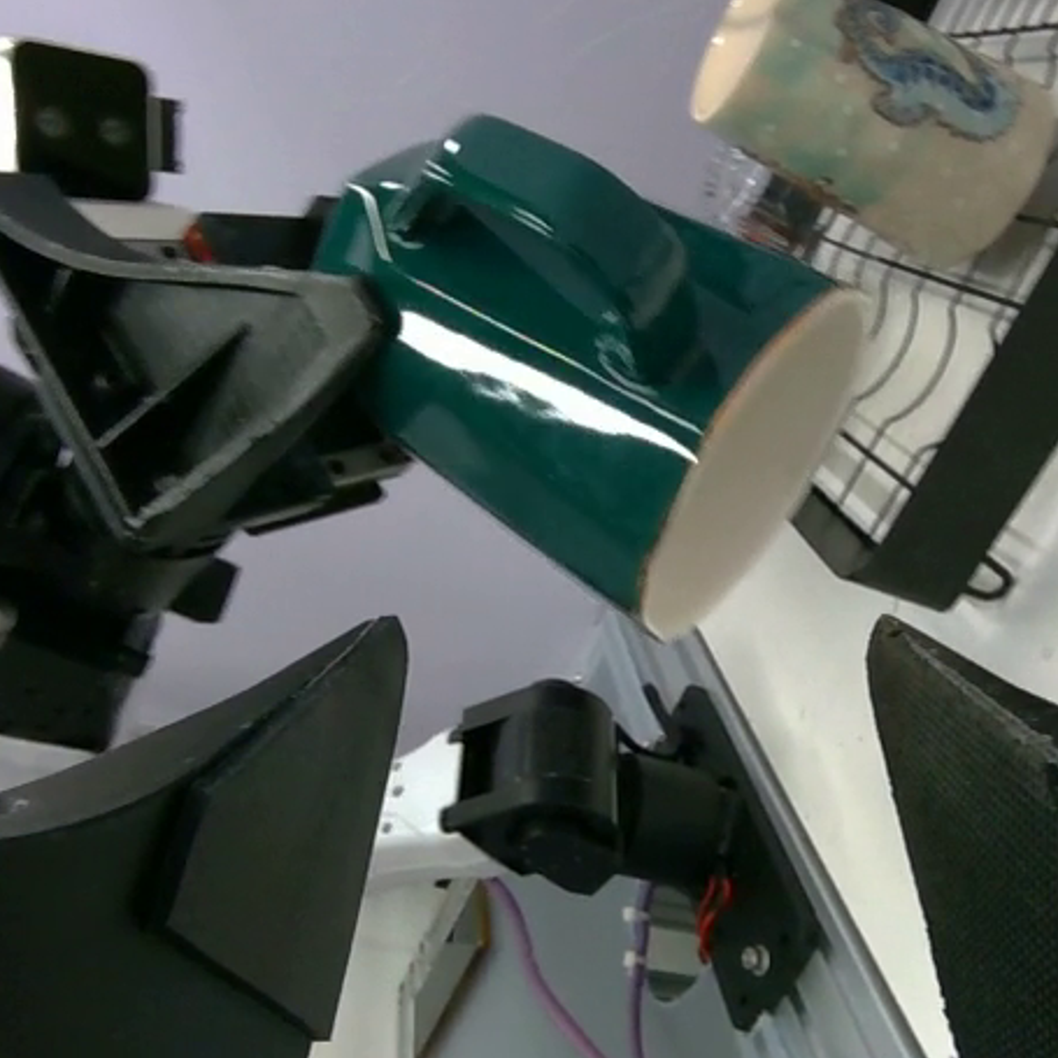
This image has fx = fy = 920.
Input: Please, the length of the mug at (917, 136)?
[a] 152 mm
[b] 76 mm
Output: [a]
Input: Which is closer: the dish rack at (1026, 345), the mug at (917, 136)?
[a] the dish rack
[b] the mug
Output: [a]
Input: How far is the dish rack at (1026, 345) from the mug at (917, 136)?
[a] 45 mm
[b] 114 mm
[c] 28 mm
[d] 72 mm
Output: [b]
